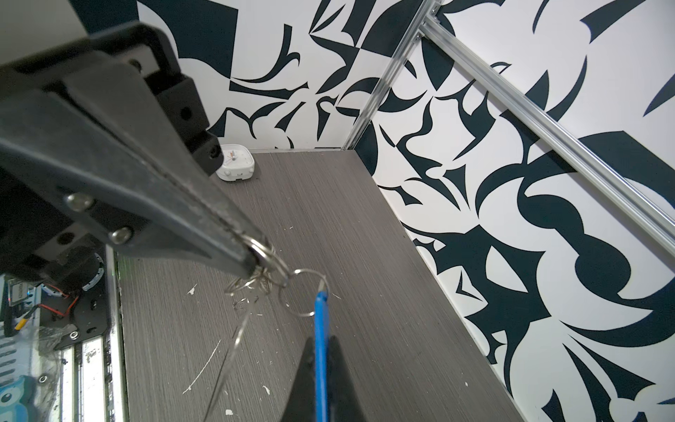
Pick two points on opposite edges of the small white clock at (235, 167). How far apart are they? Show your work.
True size ≈ 9.4 cm
Endpoints: (233, 180), (240, 145)
Size in pixels = √((240 − 233)² + (180 − 145)²) = 36 px
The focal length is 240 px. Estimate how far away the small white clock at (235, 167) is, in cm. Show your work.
Depth = focal length × true size ÷ size in pixels = 240 × 9.4 ÷ 36 = 62.7 cm
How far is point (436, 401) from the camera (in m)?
0.497
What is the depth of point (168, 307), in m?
0.399
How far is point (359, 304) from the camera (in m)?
0.548
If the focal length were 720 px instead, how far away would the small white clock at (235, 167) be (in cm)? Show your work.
Depth = focal length × true size ÷ size in pixels = 720 × 9.4 ÷ 36 = 188.0 cm
